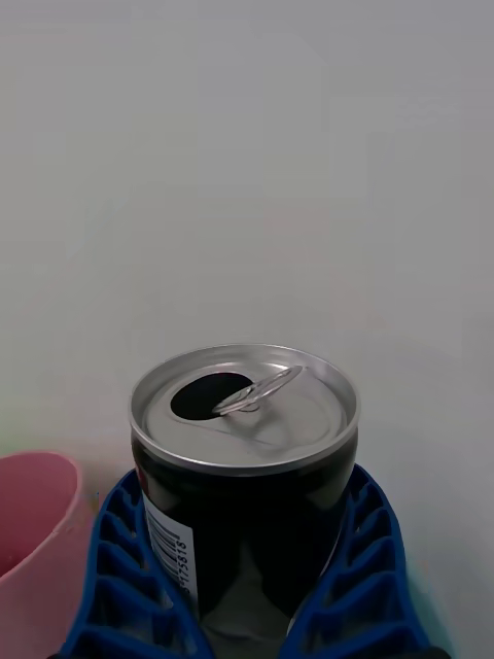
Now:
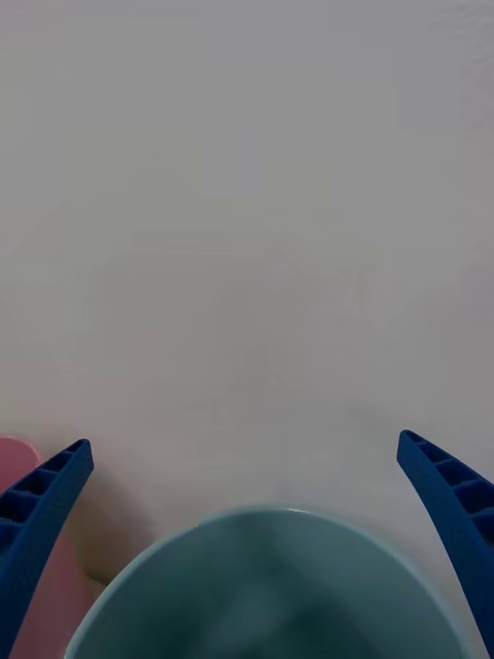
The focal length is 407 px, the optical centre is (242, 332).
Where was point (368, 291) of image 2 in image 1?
[364, 322]
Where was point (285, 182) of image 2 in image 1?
[289, 232]
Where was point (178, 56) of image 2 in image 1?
[197, 132]
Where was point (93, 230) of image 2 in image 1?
[128, 273]
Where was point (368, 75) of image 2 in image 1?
[354, 145]
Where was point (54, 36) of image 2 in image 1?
[96, 120]
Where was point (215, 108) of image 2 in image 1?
[228, 173]
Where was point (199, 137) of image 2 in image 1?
[215, 196]
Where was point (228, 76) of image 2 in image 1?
[239, 147]
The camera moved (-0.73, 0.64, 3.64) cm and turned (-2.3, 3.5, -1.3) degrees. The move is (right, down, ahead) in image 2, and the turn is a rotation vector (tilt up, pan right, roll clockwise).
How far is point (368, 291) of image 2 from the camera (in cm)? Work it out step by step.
Match in image 1: (364, 322)
Lens distortion: small
With the camera's turn undone = (364, 322) rotated by (2.3, -3.5, 1.3) degrees = (338, 308)
Parallax in x = 338 - 368 = -30 px
Pixels from centre = 338 - 242 = 96 px
Depth = (focal length * move right - pixels from centre * move ahead) / parallax = (407 * (-0.73) - 96 * 3.64) / (-30) = (-297.11 - 349.44) / (-30) = -646.55 / (-30) = 21.6 cm
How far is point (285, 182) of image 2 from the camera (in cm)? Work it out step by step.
Match in image 1: (289, 232)
Lens distortion: small
With the camera's turn undone = (289, 232) rotated by (2.3, -3.5, 1.3) degrees = (267, 216)
Parallax in y = 216 - 182 = 34 px
Pixels from centre = 216 - 332 = -116 px
Depth = (focal length * move down - pixels from centre * move ahead) / parallax = (407 * 0.64 - (-116) * 3.64) / 34 = (260.48 - (-422.24)) / 34 = 682.72 / 34 = 20.1 cm
